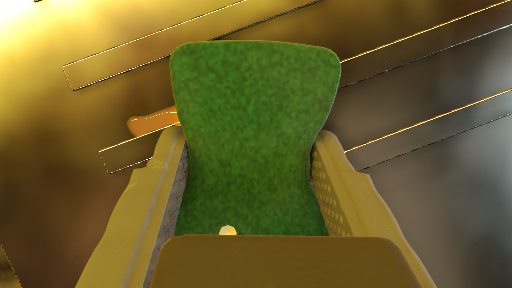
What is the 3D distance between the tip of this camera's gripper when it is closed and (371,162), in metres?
0.060

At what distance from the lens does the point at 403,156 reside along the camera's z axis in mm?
187

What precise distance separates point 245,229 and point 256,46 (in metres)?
0.071

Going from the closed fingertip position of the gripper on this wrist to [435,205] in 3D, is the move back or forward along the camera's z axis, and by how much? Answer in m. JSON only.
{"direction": "forward", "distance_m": 0.023}

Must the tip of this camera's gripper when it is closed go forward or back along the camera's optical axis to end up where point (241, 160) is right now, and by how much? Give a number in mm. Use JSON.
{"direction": "back", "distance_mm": 19}

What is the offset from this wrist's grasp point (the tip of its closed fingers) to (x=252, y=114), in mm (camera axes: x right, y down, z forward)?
(2, -12, -22)

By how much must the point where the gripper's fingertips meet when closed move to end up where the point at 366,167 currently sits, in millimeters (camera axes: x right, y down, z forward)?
(55, 10, 16)

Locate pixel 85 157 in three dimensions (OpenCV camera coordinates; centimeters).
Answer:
(-7.8, 0.6, 17.7)

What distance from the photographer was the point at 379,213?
11.1 cm

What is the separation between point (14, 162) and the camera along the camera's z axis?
17.5 centimetres

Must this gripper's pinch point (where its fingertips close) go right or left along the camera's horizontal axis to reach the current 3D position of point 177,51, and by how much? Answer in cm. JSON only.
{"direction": "left", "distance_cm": 2.6}

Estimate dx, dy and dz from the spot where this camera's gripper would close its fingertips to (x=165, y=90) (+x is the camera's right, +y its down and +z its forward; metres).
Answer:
(-0.038, -0.025, 0.007)

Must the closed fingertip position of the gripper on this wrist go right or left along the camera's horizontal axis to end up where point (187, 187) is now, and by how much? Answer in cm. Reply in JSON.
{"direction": "left", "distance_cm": 2.4}

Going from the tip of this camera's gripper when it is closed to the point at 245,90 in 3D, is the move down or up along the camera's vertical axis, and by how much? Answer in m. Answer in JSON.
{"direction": "up", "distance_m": 0.021}

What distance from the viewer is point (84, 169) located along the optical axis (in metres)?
0.178

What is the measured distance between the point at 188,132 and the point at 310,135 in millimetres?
47

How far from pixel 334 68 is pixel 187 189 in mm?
73

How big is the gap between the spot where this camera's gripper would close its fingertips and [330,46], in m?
0.059

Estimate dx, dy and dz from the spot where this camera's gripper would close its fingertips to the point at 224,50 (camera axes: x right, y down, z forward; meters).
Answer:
(-0.009, -0.035, -0.025)

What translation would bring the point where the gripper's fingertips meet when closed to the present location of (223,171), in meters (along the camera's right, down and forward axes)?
(-0.010, 0.010, -0.019)
